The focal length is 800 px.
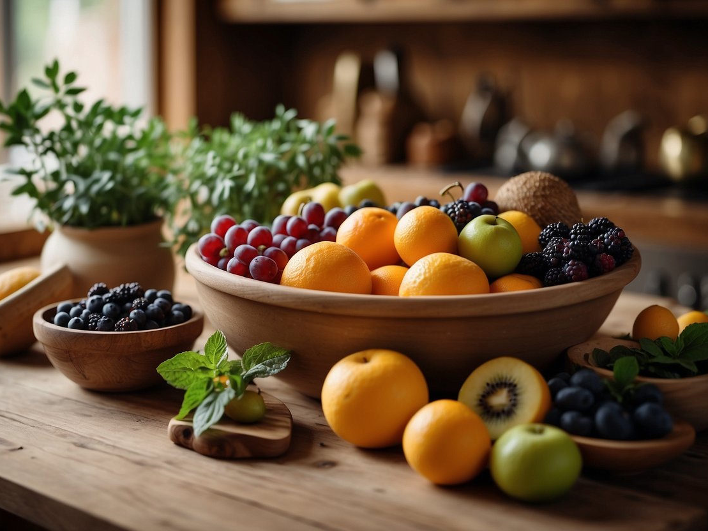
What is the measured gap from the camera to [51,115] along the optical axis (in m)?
3.96

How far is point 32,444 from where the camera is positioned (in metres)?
0.94

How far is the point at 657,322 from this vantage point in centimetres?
106

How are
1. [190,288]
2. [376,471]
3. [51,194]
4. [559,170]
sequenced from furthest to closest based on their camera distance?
[559,170] > [190,288] > [51,194] > [376,471]

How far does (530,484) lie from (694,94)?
2.73 meters

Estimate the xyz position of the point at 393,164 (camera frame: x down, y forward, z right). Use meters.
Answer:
(-0.45, 3.51, 0.17)

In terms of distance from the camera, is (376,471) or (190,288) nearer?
(376,471)

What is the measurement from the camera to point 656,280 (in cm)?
253

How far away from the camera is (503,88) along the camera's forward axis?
3.52m

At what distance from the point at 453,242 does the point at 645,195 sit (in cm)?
196

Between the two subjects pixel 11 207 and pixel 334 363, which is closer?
pixel 334 363

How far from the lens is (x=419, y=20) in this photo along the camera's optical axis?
3.42 meters

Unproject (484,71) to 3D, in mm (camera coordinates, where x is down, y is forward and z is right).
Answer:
(-872, 3578, 589)

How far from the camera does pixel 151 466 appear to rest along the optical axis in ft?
2.87

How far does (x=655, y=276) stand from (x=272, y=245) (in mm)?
1796

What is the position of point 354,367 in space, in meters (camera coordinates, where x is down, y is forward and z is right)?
(0.11, 0.88, 0.00)

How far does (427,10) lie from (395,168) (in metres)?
0.67

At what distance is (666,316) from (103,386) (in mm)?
768

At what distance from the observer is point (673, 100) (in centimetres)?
314

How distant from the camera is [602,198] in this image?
8.98ft

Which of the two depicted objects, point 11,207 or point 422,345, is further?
point 11,207

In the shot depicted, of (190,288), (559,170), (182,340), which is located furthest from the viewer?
(559,170)

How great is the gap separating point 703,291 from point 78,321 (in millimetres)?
1977
